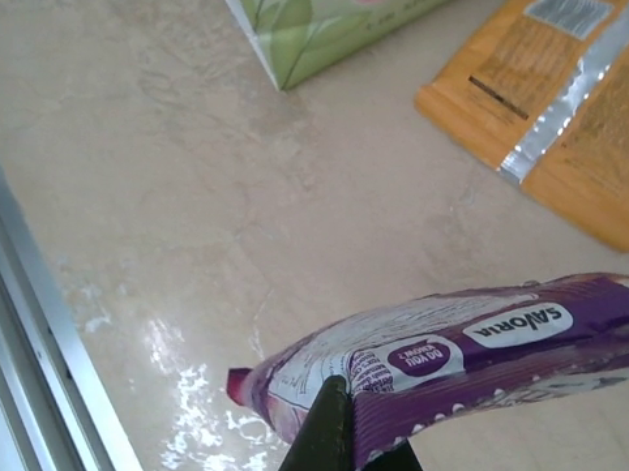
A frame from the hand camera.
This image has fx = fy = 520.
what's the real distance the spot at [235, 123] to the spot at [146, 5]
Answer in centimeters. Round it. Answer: ~14 cm
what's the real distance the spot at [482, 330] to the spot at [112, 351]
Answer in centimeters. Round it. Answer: ~31 cm
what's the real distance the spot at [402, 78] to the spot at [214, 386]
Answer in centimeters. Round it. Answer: ~24 cm
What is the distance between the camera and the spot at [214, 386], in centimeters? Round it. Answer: ~32 cm
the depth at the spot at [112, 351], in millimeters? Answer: ~342 mm
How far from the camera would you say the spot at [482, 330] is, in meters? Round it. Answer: ~0.09 m
